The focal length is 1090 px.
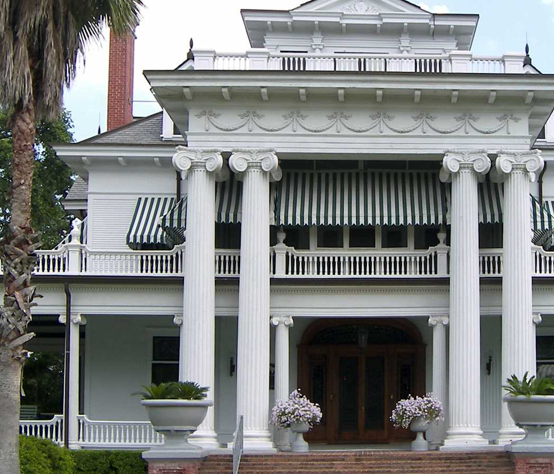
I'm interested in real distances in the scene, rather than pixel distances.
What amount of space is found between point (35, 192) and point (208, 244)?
20.8 metres

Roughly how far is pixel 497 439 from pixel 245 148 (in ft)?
33.3

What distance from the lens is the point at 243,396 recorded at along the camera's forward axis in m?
27.9

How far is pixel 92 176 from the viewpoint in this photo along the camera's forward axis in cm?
3458

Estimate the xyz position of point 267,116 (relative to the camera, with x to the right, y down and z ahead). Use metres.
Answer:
(-0.24, -3.19, 28.74)

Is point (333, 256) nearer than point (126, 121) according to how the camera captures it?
Yes

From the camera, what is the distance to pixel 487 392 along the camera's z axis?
104 ft

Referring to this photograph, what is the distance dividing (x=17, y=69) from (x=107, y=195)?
14756mm

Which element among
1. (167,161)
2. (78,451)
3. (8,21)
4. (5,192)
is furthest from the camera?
(5,192)

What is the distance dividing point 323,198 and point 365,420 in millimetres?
6863

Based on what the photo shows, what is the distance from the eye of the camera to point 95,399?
109ft

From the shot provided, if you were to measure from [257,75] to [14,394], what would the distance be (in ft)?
37.6

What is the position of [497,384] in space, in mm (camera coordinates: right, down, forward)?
(6361, 4264, 31502)

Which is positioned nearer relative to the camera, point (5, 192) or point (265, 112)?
point (265, 112)

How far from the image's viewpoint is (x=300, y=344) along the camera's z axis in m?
32.7

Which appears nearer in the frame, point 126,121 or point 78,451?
point 78,451

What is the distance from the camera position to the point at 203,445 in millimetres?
27698

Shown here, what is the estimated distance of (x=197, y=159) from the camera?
28624 millimetres

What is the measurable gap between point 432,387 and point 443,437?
1421 mm

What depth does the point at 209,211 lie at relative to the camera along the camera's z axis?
94.4 feet

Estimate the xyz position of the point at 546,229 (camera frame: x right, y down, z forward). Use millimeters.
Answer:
(7606, -209, 30450)

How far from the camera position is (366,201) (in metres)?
30.3

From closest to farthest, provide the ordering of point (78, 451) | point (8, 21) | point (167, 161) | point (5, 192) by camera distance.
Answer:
1. point (8, 21)
2. point (78, 451)
3. point (167, 161)
4. point (5, 192)
